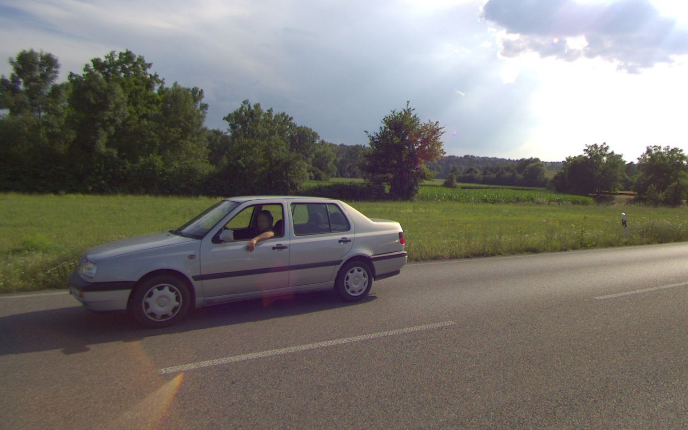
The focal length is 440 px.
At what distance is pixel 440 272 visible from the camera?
8.21 meters

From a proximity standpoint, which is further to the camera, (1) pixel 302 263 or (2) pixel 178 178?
(2) pixel 178 178

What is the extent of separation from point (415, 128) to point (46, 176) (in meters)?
31.3

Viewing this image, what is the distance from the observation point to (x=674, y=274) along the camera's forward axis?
823 cm

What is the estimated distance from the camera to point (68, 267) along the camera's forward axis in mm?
7361

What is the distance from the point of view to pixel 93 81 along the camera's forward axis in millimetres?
36976

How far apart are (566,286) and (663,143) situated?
8178 cm

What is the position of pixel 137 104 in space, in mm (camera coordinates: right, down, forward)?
(-21656, -11227, 47409)

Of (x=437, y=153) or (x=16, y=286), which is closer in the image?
(x=16, y=286)

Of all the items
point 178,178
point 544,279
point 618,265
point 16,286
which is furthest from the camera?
point 178,178

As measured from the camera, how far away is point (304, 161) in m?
42.0

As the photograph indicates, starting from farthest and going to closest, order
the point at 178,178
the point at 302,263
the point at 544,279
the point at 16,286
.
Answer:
the point at 178,178 → the point at 544,279 → the point at 16,286 → the point at 302,263

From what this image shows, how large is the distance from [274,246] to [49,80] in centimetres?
4389

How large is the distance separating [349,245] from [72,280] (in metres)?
4.41

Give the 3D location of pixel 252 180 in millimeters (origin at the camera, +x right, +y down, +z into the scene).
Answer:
(-8038, -2961, 39678)

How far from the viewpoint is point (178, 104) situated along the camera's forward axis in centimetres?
4093

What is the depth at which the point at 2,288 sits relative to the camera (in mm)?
6756

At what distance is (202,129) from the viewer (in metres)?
43.7

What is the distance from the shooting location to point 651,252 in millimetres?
11329

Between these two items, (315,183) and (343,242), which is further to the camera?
(315,183)

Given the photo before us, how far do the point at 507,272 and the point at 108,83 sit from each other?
38983 mm

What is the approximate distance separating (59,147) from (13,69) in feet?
27.5

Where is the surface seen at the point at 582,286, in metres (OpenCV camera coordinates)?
(3.99, 1.16, 7.08)
